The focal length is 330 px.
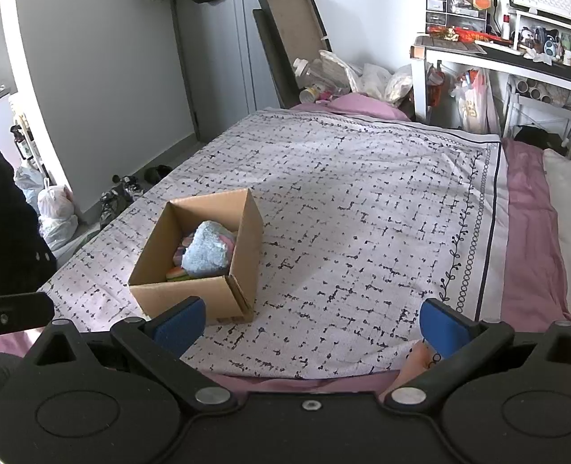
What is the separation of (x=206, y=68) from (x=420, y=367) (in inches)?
71.40

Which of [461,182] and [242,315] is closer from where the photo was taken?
[242,315]

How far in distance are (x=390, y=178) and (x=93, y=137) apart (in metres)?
1.422

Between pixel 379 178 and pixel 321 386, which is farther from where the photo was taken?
pixel 379 178

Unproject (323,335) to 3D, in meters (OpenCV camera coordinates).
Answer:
(0.046, 0.129, 0.402)

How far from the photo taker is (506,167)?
638 millimetres

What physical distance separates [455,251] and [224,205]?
1.246 ft

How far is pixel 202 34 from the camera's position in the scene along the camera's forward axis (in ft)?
5.051

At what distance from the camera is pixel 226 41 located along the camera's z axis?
150.6 cm

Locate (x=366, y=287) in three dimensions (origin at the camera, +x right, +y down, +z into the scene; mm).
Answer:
(113, 78, 456)

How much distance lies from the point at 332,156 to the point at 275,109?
370 mm

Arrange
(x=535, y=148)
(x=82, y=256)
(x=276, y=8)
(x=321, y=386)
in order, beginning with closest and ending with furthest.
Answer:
(x=321, y=386)
(x=82, y=256)
(x=535, y=148)
(x=276, y=8)

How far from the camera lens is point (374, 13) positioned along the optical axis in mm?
1082

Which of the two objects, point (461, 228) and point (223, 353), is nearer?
point (223, 353)

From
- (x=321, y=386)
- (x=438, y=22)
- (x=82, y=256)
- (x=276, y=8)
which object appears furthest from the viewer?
(x=276, y=8)

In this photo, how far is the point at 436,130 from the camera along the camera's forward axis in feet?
2.584

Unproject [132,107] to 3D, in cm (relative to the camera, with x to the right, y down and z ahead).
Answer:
(-81.9, -64.1, 154.3)

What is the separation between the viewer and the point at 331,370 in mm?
359

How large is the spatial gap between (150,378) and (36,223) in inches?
53.38

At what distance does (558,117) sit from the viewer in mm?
883

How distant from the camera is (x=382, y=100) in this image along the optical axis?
1.013m

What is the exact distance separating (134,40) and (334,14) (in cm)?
101.4

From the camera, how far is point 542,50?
730 mm
